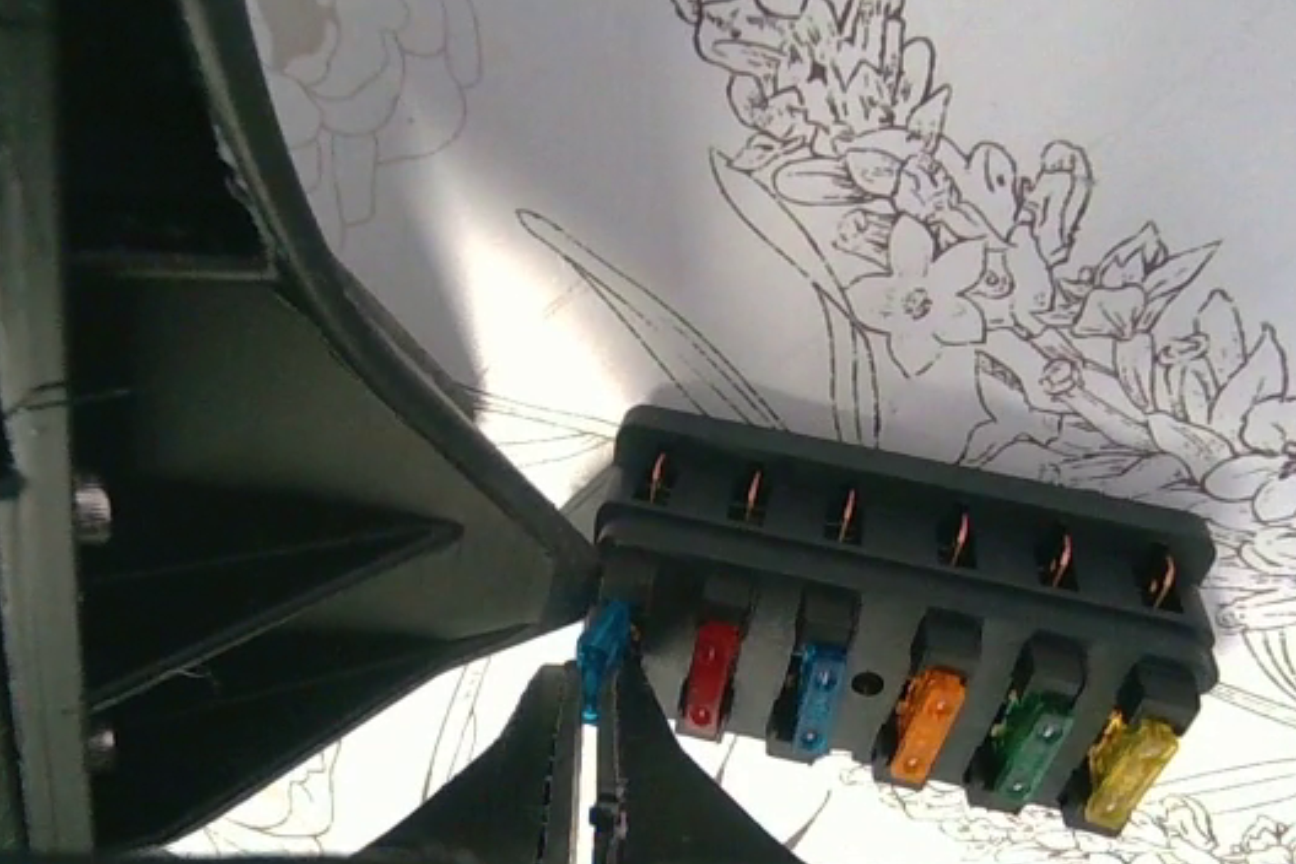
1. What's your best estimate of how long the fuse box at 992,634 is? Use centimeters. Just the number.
9.1
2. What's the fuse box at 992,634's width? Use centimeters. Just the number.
4.9
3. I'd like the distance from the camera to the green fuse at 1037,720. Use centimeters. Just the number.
14.0
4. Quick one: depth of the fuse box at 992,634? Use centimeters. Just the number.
14.2
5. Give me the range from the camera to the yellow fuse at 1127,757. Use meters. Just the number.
0.138
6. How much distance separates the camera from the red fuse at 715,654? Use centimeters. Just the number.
14.3
